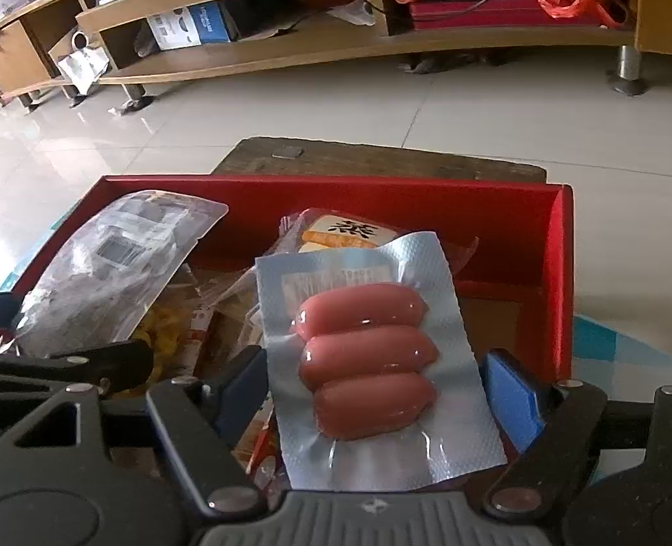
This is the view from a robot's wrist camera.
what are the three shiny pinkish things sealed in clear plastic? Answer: small sausages
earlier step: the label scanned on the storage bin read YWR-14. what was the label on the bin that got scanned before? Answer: YWR-14
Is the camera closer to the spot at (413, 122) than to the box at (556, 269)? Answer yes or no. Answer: No
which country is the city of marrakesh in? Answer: marrakesh is in morocco.
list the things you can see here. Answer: a black gripper, a sealed pack of sausages, a red box, some other plastic packages, a tiled floor and a wooden cabinet.
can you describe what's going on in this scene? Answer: a gripper is holding a vacuum-sealed pack over an open red container with other packaged items inside. behind it there's a pale, glossy tiled floor and a long wooden unit with things on its shelf.
